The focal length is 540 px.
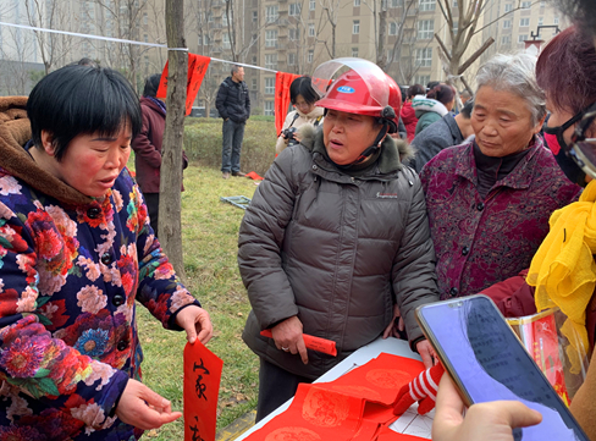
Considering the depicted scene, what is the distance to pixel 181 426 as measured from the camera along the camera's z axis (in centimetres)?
324

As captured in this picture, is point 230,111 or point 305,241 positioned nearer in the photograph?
point 305,241

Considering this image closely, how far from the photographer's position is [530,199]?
6.72 ft

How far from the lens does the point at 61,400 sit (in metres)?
1.33

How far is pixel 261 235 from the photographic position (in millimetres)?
2176

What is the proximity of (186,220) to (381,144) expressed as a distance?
5.73m

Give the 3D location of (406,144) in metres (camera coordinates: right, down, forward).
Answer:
(0.48, -0.33, 2.41)

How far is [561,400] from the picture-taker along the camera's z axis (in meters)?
0.98

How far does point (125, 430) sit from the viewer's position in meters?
1.63

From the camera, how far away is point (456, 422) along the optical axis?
2.85 ft

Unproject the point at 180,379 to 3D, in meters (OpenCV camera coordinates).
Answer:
(-0.80, 1.08, 3.66)

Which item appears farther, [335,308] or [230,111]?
[230,111]

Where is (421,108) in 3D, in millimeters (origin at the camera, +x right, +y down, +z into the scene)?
(1404, -1274, 6213)

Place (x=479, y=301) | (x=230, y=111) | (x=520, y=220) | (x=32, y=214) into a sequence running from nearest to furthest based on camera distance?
(x=479, y=301)
(x=32, y=214)
(x=520, y=220)
(x=230, y=111)

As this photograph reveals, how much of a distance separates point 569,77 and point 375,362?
45.0 inches

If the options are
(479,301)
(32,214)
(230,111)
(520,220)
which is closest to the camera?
(479,301)

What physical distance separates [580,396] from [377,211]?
4.22 feet

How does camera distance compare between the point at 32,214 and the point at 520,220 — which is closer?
the point at 32,214

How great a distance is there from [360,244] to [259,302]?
0.46m

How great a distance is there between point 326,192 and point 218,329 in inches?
107

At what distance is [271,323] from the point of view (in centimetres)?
211

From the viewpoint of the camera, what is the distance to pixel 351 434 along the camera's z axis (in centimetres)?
153

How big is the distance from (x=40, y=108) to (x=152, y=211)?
4.36 m
